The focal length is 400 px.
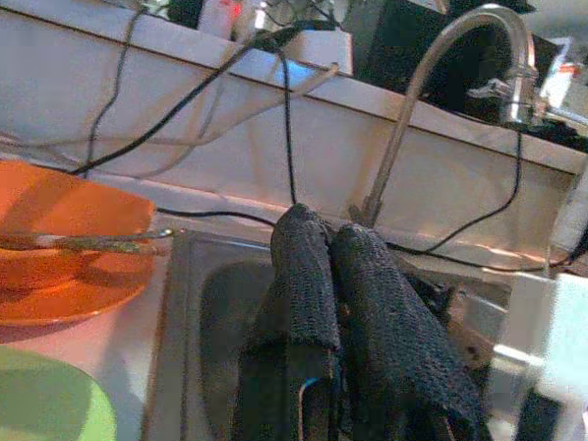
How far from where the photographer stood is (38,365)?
0.223 meters

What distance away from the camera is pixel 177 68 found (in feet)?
1.562

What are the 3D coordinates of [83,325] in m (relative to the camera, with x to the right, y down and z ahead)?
(-0.156, 0.077, 0.287)

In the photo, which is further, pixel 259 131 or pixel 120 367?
pixel 259 131

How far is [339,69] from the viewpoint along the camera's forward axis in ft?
1.642

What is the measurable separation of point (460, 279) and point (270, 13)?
1.565ft

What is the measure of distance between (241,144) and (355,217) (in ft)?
0.649

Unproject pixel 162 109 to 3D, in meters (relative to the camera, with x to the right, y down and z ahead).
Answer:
(-0.164, -0.139, 0.488)

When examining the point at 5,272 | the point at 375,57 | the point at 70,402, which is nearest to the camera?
the point at 70,402

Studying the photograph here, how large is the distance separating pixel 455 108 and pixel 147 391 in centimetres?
57.7

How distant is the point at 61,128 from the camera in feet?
1.542

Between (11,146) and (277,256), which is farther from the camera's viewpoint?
(11,146)

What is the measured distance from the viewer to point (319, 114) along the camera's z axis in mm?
543

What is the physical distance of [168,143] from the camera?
0.507m

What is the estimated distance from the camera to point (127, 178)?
0.510 metres

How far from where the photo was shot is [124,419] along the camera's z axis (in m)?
0.223

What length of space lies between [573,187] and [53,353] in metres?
0.722

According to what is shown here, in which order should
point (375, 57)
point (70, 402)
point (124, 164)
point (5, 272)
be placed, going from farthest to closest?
point (375, 57), point (124, 164), point (5, 272), point (70, 402)

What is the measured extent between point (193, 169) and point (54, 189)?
0.184 metres

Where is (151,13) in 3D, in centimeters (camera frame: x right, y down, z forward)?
(-16.6, -24.2, 45.3)

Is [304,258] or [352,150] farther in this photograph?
[352,150]

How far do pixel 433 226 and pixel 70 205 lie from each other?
0.532 m

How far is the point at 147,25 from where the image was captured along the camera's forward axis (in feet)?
1.462
